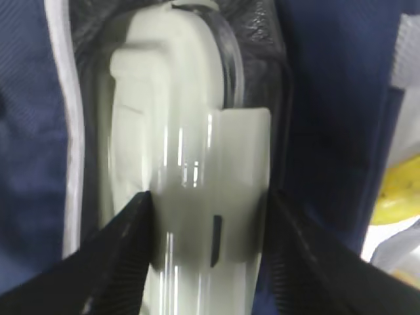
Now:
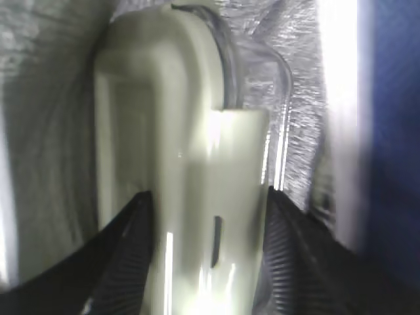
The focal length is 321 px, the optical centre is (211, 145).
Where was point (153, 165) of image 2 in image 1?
moved
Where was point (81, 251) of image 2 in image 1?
on the gripper
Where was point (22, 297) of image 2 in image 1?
on the gripper
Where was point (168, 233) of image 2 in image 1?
moved
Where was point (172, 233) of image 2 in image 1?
moved
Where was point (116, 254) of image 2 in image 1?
on the gripper
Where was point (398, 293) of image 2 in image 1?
on the gripper
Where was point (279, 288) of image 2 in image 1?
on the gripper
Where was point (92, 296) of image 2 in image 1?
on the gripper
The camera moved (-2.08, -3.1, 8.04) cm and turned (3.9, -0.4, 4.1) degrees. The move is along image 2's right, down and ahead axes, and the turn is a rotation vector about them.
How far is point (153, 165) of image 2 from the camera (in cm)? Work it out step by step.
In image 1: it moved, so can't triangulate
Estimated depth: about 10.6 cm
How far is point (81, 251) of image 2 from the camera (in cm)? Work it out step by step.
In image 1: it moves with the camera, so can't triangulate
Estimated depth: about 8.0 cm
